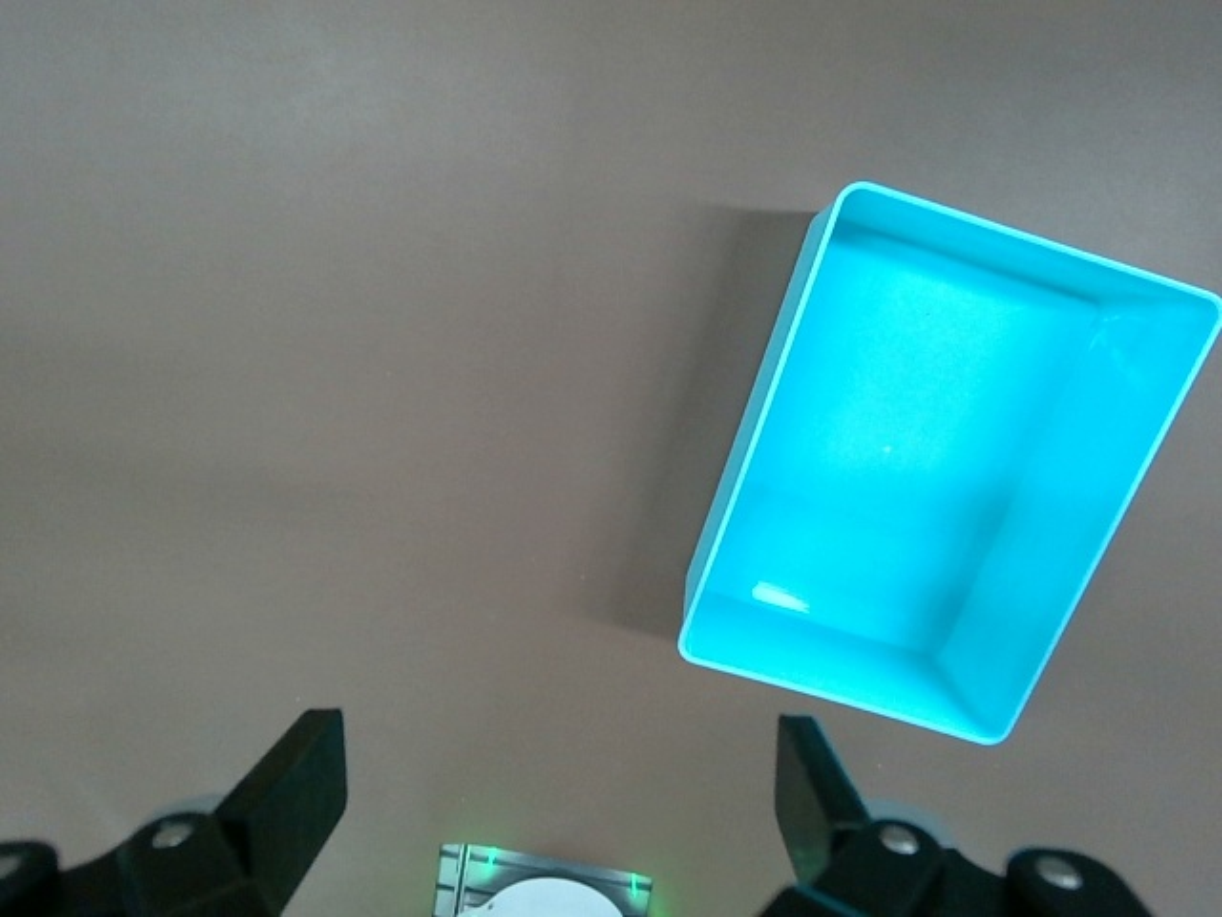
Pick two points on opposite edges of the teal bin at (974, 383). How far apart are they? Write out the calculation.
True size ≈ 31.7 cm
Edges: (863, 707), (1028, 235)
Size in the image = √((1028 − 863)² + (707 − 235)²) = 500 px
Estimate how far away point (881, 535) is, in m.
0.574
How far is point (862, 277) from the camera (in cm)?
52.5
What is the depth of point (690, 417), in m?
0.558
